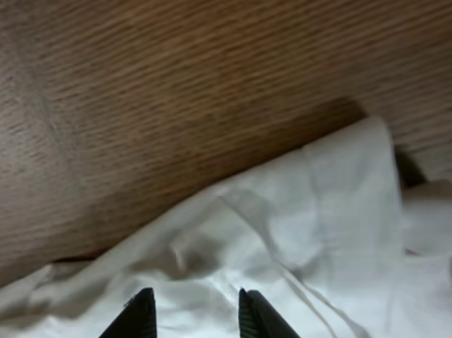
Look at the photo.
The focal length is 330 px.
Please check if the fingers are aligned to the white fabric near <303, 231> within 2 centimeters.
No.

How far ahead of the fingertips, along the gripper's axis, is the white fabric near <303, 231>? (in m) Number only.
0.029

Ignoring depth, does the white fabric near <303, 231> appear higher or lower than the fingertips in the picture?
Higher.

